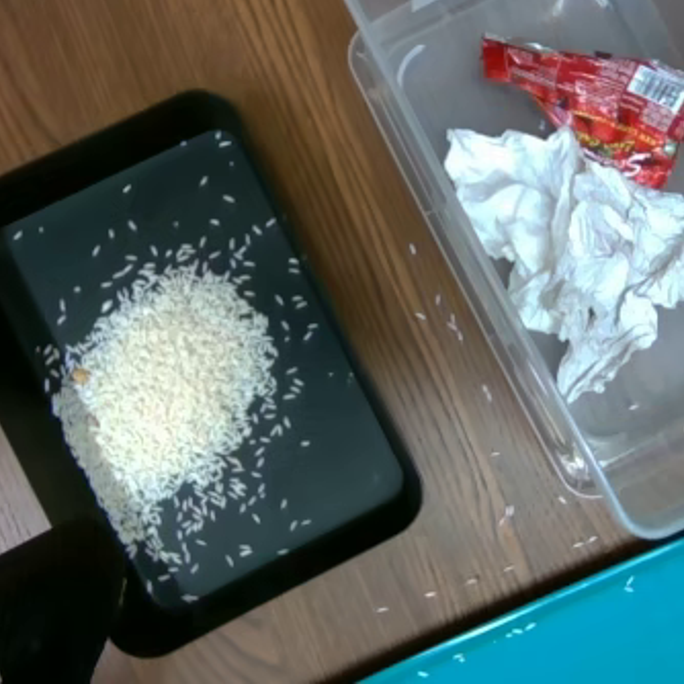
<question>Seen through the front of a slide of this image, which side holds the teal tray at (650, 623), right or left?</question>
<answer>right</answer>
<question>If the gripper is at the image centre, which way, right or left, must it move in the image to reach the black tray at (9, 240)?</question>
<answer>left</answer>
